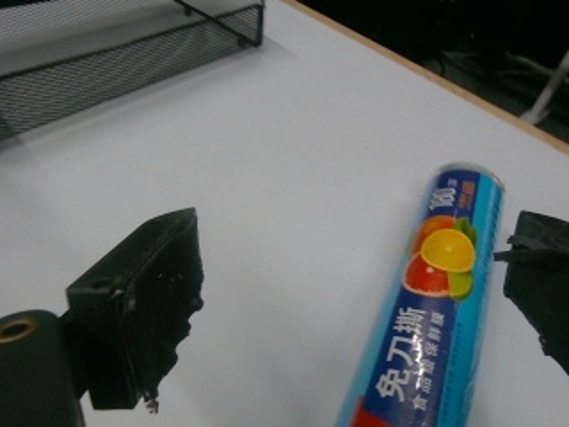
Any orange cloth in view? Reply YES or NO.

NO

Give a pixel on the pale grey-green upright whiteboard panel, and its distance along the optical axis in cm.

pale grey-green upright whiteboard panel not visible

